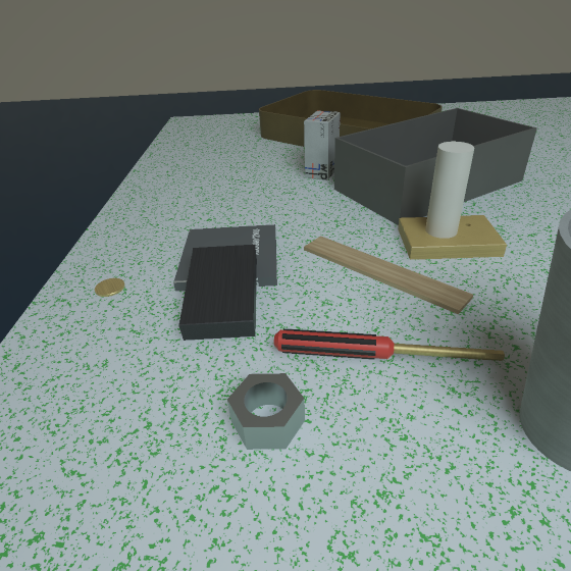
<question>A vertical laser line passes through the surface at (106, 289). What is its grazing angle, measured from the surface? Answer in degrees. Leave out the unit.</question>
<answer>89</answer>
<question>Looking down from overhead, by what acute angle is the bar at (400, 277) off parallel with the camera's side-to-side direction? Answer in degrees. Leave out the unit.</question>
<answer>42</answer>
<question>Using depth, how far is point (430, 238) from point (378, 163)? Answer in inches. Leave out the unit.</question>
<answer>3.2</answer>
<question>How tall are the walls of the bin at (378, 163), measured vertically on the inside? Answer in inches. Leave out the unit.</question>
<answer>1.9</answer>
